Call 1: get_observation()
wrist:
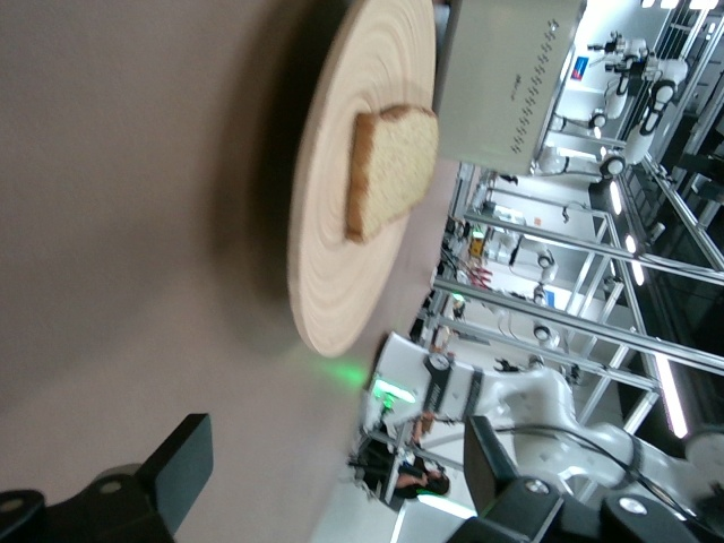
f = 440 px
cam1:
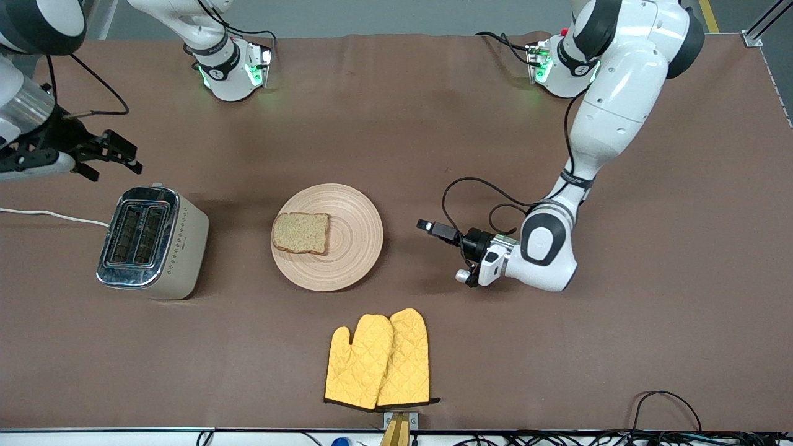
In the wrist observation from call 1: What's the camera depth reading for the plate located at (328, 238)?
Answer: 36.6 centimeters.
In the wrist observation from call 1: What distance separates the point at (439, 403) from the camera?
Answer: 85.3 centimeters.
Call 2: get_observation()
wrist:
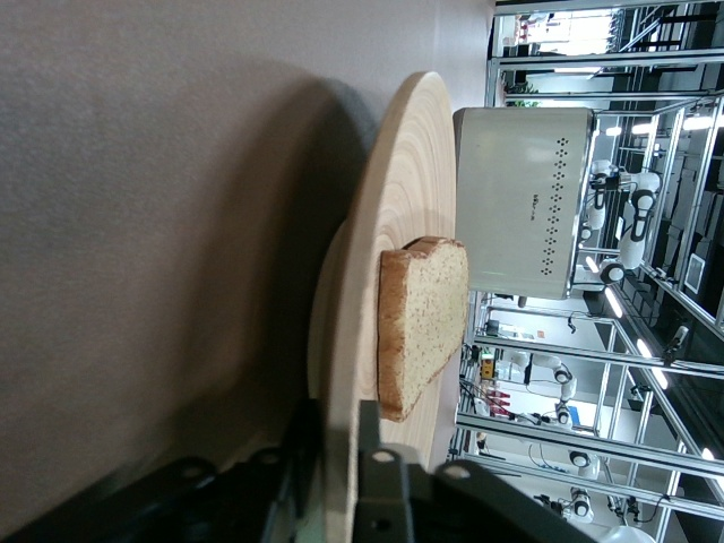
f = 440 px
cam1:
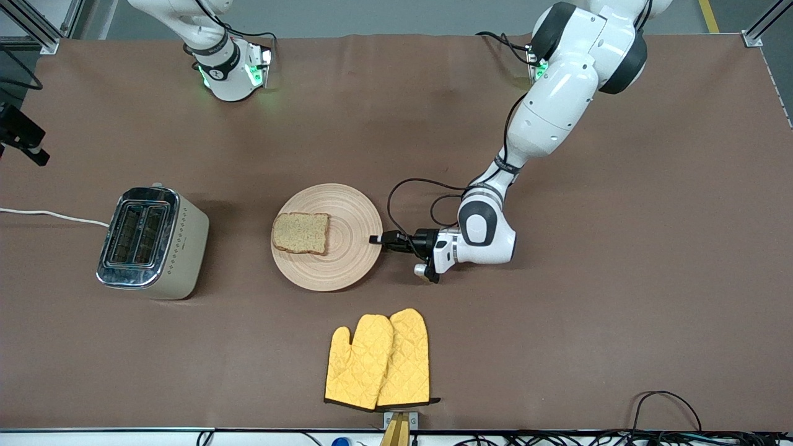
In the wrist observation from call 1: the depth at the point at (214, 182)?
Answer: 22.7 centimeters.
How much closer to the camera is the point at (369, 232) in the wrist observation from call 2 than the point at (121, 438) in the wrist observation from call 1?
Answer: 7.7 centimeters.
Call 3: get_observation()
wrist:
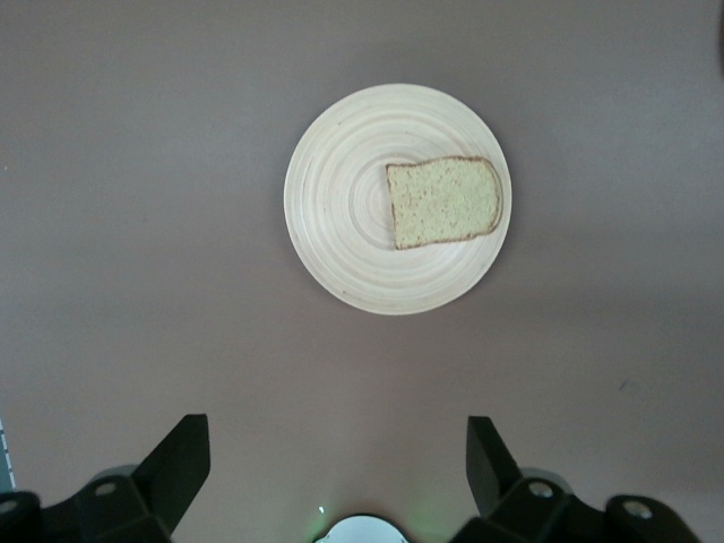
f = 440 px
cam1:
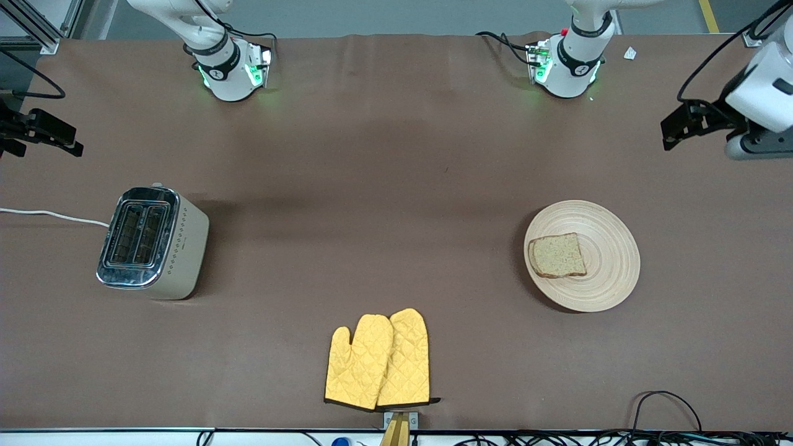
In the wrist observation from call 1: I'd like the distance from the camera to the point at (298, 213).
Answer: 22.9 centimeters.
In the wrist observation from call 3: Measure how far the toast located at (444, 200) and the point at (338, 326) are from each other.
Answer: 24.7 centimeters.
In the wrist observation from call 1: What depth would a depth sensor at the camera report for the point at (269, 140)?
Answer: 26.7 centimeters.
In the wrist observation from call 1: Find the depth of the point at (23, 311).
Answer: 14.8 centimeters.
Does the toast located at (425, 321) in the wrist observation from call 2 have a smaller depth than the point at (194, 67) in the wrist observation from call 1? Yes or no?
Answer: No.
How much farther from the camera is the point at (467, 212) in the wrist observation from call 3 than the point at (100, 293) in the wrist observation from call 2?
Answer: 47.1 centimeters.
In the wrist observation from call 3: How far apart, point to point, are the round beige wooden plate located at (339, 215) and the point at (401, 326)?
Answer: 19.0 centimeters.
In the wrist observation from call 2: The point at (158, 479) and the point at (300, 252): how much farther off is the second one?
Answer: 9.0 centimeters.
